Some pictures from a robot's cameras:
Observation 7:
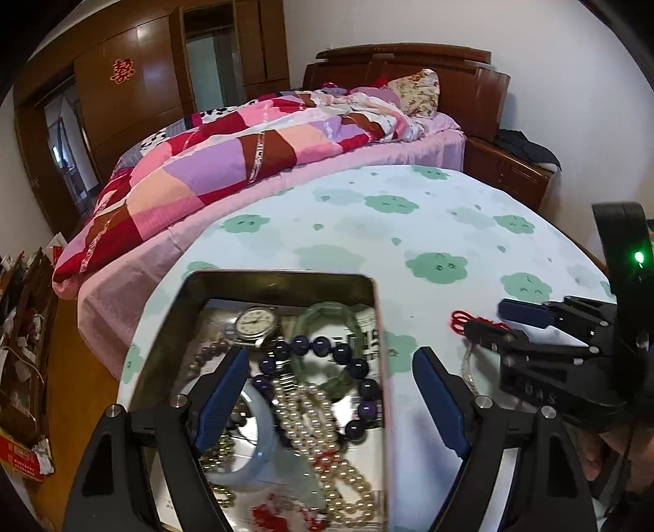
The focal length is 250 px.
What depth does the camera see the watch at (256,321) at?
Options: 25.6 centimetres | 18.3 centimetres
18.3 centimetres

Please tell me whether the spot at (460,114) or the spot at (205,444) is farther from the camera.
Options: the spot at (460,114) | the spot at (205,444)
the spot at (460,114)

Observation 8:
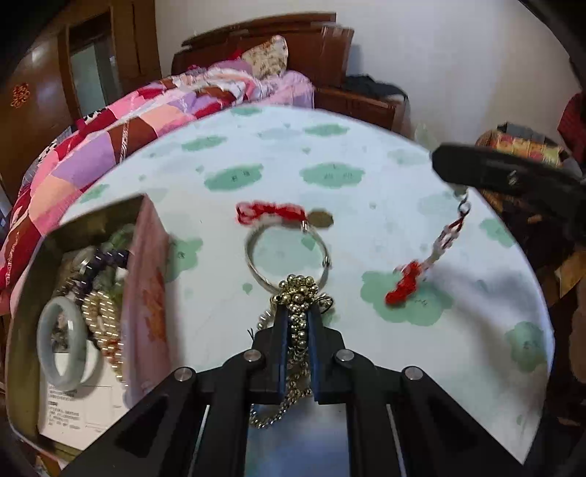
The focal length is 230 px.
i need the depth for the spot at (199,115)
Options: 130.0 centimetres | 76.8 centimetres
76.8 centimetres

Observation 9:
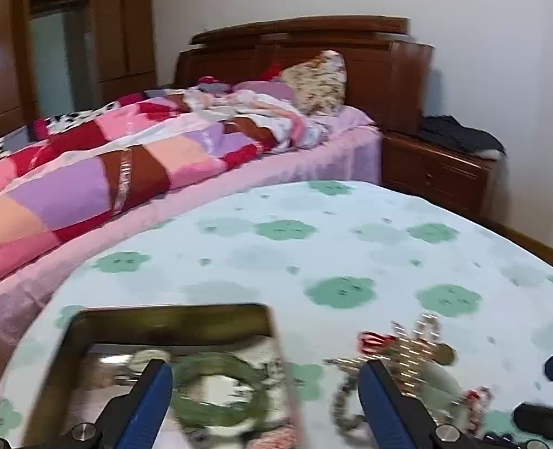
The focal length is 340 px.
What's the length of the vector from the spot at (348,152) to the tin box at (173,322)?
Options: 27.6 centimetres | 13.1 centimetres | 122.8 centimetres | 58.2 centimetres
122.8 centimetres

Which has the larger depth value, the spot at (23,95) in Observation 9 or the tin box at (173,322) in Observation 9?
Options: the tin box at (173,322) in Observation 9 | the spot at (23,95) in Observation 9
the spot at (23,95) in Observation 9

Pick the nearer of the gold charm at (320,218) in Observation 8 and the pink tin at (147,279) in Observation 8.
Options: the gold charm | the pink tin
the pink tin

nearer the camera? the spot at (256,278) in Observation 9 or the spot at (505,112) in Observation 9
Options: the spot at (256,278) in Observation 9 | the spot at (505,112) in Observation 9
the spot at (256,278) in Observation 9

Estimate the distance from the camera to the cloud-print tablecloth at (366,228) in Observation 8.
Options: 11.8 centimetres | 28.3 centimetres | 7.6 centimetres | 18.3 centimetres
18.3 centimetres

